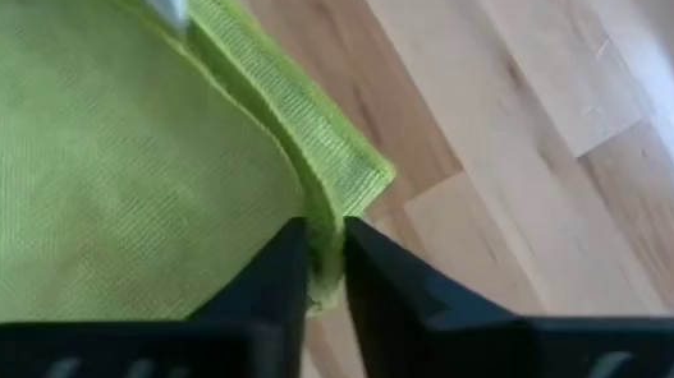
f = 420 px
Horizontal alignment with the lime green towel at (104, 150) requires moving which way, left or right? left
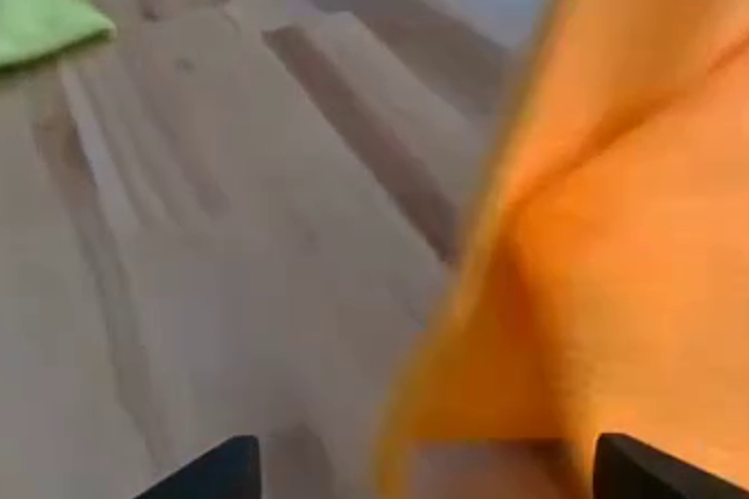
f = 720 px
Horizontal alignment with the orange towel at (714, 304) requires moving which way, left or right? right
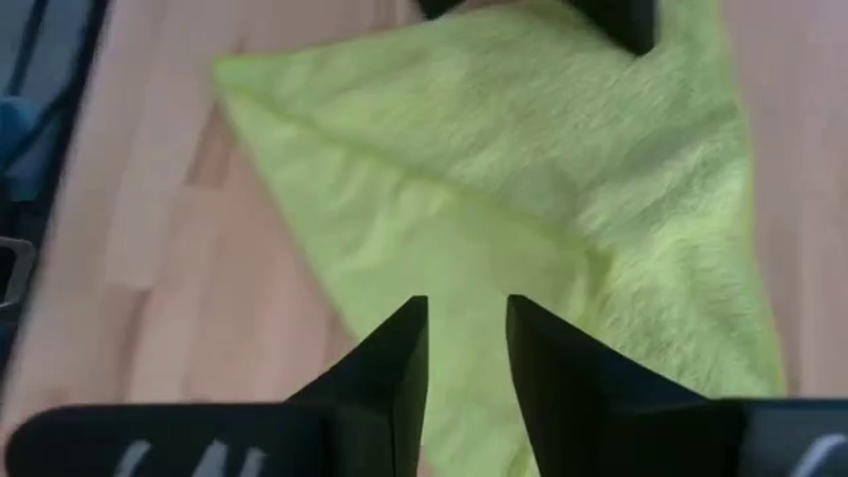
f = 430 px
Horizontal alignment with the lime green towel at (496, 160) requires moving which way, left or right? right
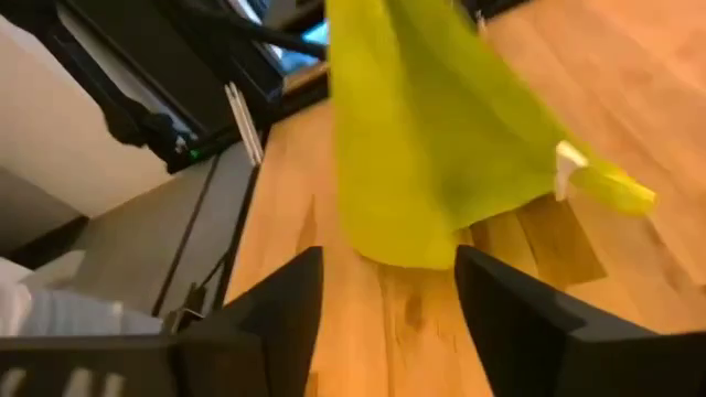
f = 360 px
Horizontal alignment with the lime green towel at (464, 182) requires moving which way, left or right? right
